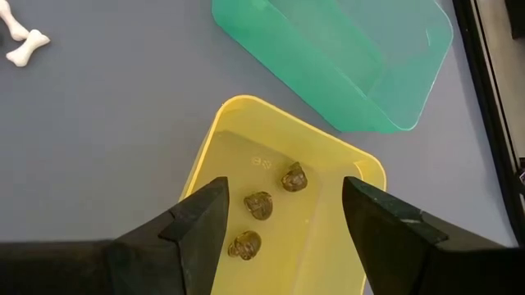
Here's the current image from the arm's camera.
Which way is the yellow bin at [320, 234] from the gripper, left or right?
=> The answer is right.
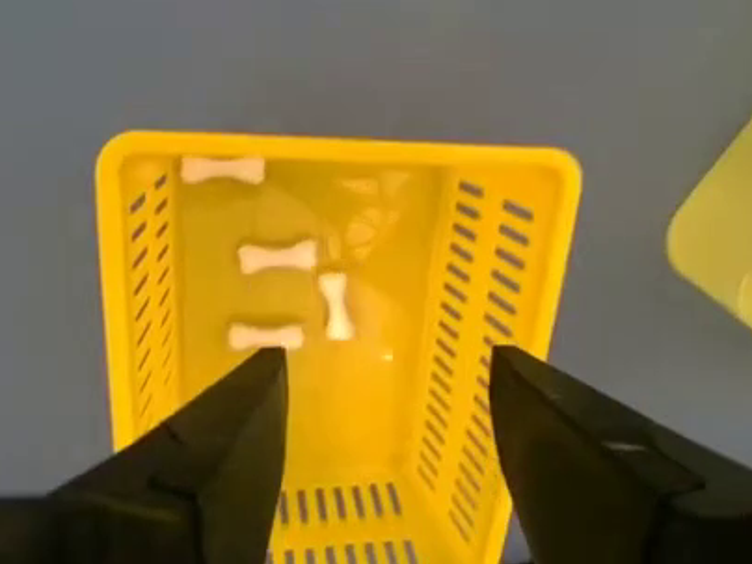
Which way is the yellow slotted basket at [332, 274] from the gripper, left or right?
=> The answer is left.
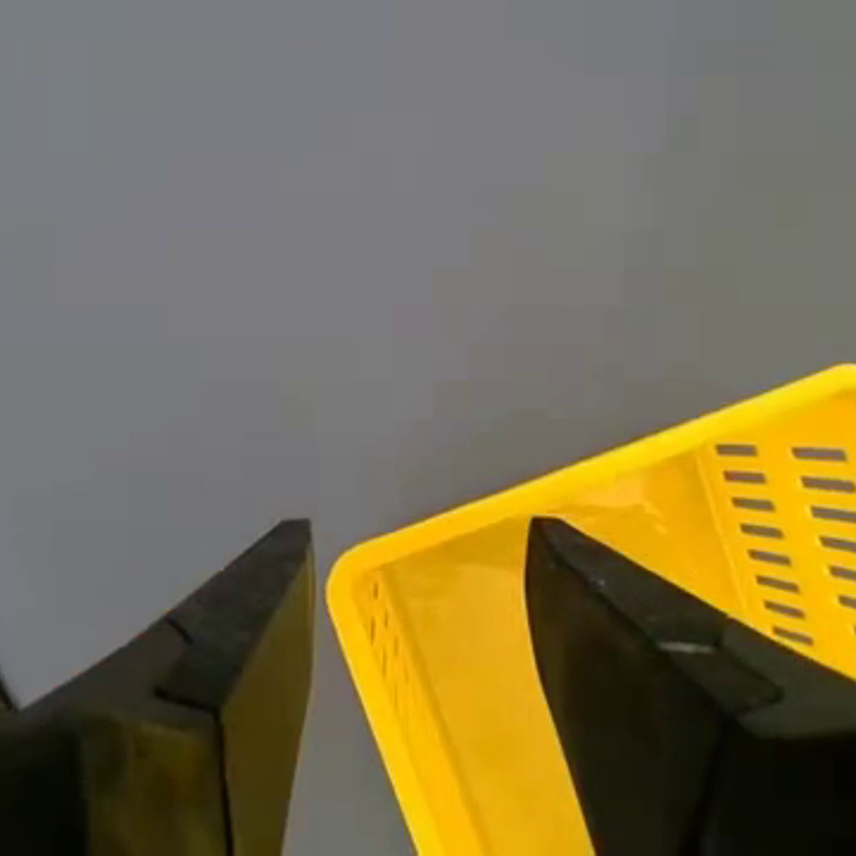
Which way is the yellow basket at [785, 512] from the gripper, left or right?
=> The answer is right.
